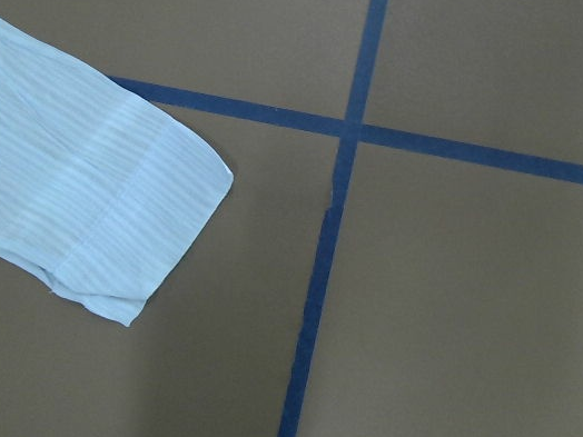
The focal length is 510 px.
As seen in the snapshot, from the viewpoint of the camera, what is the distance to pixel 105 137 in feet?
0.972

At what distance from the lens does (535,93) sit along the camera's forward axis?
27.1 cm

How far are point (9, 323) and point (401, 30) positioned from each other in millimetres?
276

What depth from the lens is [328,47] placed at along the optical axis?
28.5 cm

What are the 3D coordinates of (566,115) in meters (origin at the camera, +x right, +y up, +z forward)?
(0.146, 0.055, 0.269)

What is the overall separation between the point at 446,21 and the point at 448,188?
3.61 inches

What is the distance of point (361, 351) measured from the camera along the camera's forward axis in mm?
275

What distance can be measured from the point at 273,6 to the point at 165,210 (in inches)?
5.14

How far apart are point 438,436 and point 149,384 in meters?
0.158

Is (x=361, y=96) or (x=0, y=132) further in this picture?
(x=0, y=132)

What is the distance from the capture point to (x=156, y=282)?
28.7 cm

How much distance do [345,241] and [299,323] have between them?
5.1 centimetres

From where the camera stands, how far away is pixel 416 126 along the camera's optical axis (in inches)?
10.94

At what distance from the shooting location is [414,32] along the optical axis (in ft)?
0.920

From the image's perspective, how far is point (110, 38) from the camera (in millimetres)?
300

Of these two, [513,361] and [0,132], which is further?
[0,132]

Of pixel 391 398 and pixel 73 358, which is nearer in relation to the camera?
pixel 391 398

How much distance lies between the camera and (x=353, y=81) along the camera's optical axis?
0.283 meters

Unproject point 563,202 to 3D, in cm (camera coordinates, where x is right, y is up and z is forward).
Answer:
(14.3, 0.8, 26.7)

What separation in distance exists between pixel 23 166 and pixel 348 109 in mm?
190

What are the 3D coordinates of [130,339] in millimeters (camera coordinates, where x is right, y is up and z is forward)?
(-90, -68, 290)
